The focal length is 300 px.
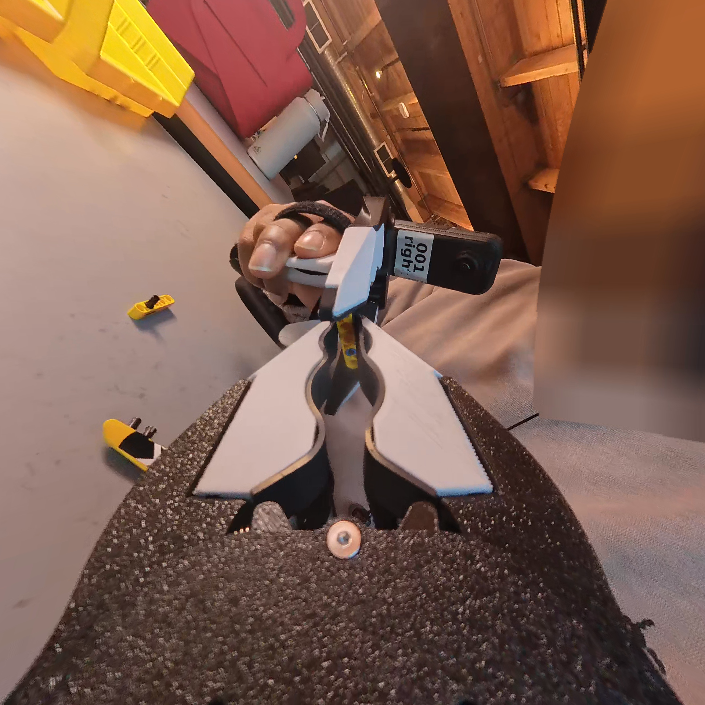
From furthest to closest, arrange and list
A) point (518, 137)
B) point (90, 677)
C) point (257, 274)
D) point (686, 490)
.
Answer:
point (518, 137) > point (686, 490) > point (257, 274) > point (90, 677)

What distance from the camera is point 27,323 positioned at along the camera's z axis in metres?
0.137

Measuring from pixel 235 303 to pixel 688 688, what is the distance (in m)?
0.405

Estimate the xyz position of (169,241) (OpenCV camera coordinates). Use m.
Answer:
(-0.181, -0.109, 0.291)

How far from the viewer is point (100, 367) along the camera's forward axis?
0.505 ft

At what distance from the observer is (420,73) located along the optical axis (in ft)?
10.478

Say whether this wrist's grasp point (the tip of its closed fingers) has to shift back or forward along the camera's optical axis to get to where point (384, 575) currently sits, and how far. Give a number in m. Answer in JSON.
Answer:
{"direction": "back", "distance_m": 0.105}

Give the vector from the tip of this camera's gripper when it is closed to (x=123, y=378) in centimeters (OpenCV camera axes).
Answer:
(-12.4, 2.9, 0.7)

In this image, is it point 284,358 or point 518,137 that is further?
point 518,137

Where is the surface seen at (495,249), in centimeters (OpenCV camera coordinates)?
(10.2, -7.3, 21.0)

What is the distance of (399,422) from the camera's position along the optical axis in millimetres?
81

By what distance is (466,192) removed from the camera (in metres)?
4.078

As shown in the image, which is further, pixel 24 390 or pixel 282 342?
pixel 282 342

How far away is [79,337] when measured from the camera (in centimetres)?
15.3

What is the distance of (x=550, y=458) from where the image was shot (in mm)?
212

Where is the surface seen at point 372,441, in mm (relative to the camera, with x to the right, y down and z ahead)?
(5, 23, 76)

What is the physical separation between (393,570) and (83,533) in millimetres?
125

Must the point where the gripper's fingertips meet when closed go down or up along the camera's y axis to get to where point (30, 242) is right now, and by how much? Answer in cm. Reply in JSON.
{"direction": "up", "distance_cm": 4.7}

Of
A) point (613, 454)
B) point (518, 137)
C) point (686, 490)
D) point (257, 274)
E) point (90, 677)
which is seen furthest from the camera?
point (518, 137)

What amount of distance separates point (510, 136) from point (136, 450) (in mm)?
4803

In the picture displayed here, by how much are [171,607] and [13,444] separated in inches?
4.55

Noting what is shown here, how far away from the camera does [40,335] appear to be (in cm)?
13.9

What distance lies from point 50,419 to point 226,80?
1.002 m

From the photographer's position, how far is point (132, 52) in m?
0.431

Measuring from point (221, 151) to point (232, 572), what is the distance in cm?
68.7

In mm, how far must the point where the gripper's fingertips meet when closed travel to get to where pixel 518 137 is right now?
4776
